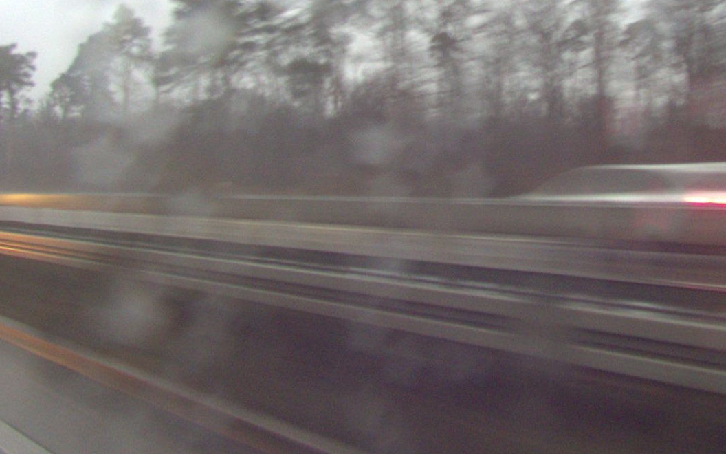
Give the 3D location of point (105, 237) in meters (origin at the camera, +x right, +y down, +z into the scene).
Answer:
(-3.36, 0.12, 9.44)

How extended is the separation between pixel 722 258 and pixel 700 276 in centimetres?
23

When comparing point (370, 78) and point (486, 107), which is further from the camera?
point (370, 78)

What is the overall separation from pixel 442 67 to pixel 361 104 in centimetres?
2525

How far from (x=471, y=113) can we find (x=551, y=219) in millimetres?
33926

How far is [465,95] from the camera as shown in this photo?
38086 mm

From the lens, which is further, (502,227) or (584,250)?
(502,227)

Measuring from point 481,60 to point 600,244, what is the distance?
1416 inches

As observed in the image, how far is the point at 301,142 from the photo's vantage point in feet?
164

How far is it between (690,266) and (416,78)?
162ft

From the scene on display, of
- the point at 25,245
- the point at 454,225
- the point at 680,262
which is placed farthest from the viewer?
the point at 25,245

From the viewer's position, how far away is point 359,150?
16.3ft

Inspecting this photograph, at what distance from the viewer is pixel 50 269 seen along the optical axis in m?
11.3

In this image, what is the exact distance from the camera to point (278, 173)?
53299 mm

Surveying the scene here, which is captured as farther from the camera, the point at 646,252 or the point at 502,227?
the point at 502,227

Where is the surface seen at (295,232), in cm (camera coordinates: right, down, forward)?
(-50, 4, 535)

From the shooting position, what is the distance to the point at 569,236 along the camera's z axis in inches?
147

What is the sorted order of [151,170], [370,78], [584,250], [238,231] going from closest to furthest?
1. [584,250]
2. [238,231]
3. [370,78]
4. [151,170]

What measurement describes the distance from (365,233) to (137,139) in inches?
2520

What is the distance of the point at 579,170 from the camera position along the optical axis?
12.2 ft

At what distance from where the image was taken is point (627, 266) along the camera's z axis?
3.56m

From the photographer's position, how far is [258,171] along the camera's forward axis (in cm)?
5550

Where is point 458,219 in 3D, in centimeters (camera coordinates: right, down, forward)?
(61, -5, 429)
